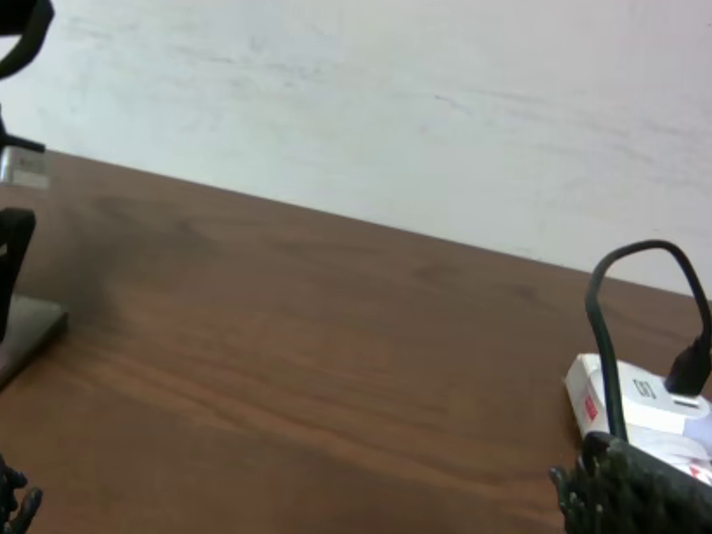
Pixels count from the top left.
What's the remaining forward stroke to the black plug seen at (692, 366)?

192 mm

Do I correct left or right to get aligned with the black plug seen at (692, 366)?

right

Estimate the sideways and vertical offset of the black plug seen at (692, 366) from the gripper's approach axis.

228 mm right, then 96 mm down

